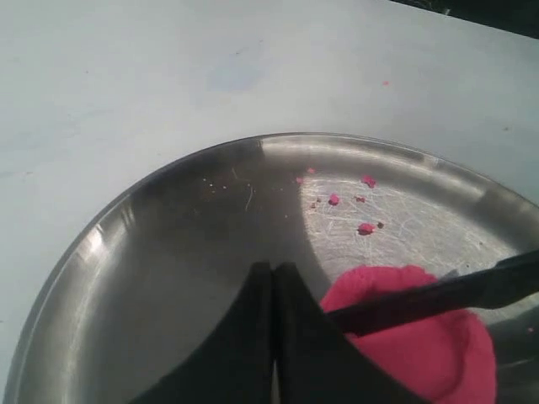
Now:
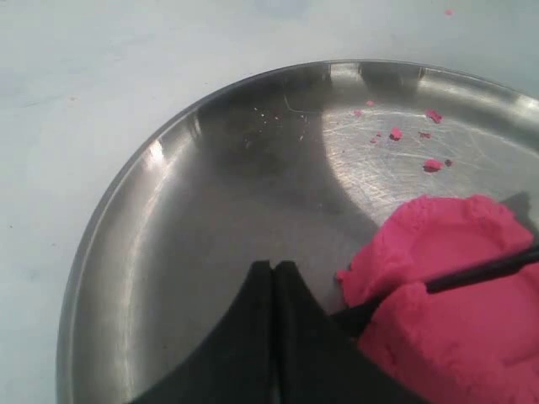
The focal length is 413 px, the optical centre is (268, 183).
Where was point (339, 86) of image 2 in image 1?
[282, 156]
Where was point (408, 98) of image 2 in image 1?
[346, 165]
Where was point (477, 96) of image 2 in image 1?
[406, 163]
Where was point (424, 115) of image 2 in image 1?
[359, 181]
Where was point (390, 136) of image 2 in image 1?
[328, 201]
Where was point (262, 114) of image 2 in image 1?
[210, 184]
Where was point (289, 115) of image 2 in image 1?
[235, 184]
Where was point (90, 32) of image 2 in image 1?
[50, 108]
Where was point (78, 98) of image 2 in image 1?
[34, 174]
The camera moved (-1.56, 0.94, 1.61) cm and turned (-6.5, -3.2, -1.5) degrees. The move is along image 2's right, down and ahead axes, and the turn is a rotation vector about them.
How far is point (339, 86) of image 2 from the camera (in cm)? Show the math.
In image 1: (282, 156)
Lens distortion: small
Without the rotation = (282, 156) rotated by (6.5, 3.2, 1.5) degrees = (307, 109)
Disparity in x = 307 − 339 = -32 px
Pixels from centre = 307 − 268 = 39 px
Depth = (focal length × move right − pixels from centre × move ahead) / disparity = (413 × (-1.56) − 39 × 1.61) / (-32) = (-644.28 − 62.79) / (-32) = -707.07 / (-32) = 22.1 cm
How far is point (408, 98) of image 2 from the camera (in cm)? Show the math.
In image 1: (346, 165)
Lens distortion: small
Without the rotation = (346, 165) rotated by (6.5, 3.2, 1.5) degrees = (372, 120)
Disparity in x = 372 − 408 = -36 px
Pixels from centre = 372 − 268 = 104 px
Depth = (focal length × move right − pixels from centre × move ahead) / disparity = (413 × (-1.56) − 104 × 1.61) / (-36) = (-644.28 − 167.44) / (-36) = -811.72 / (-36) = 22.5 cm
